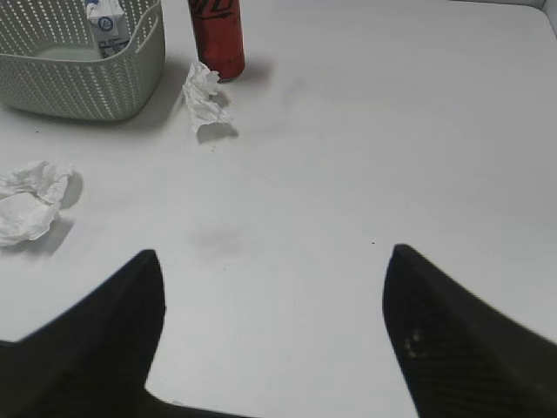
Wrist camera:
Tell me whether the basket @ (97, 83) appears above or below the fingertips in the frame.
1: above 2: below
1
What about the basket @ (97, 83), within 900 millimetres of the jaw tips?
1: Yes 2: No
1
